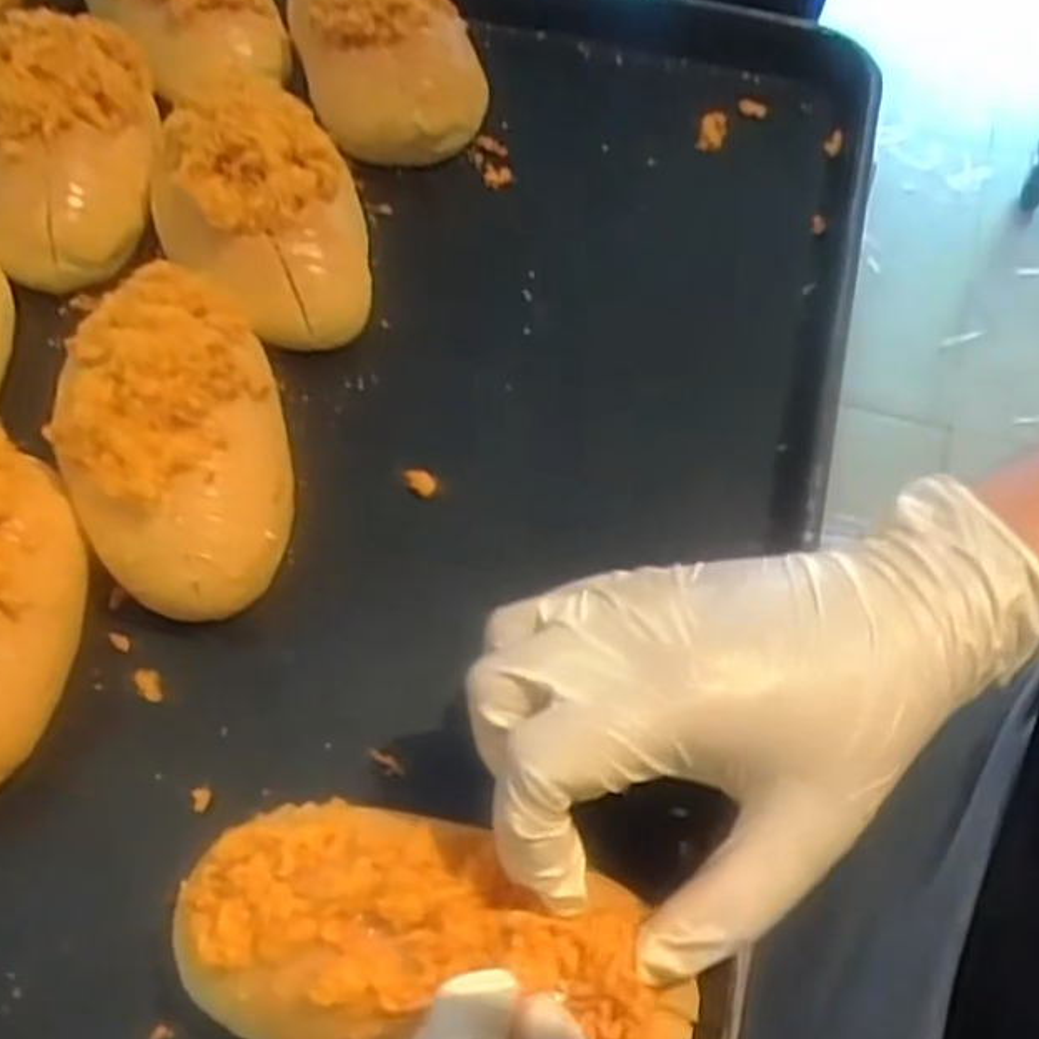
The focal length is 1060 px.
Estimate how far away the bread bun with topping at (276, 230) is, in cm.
42.6
